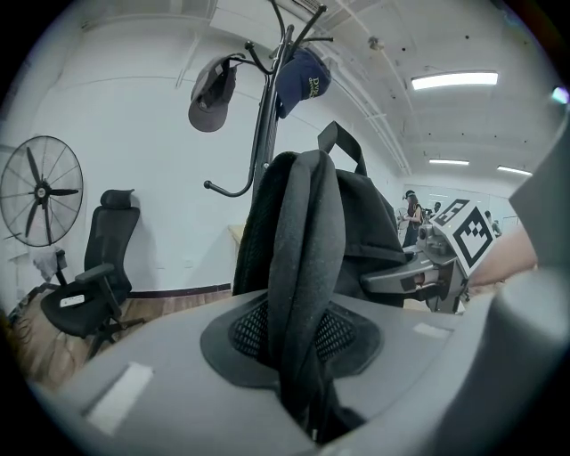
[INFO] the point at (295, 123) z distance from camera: 142.3 centimeters
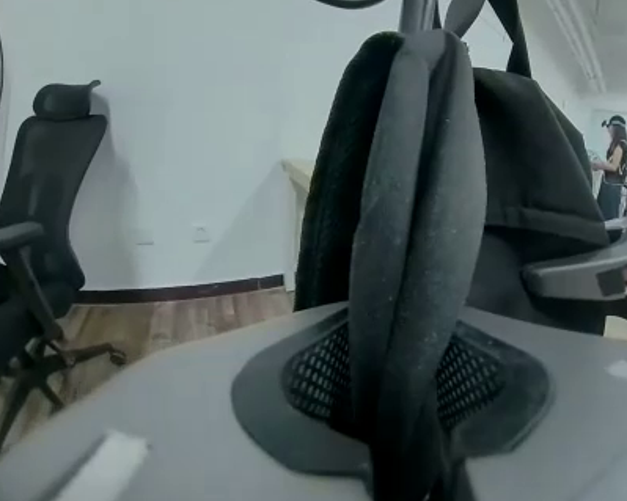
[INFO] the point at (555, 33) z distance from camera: 116.8 centimeters
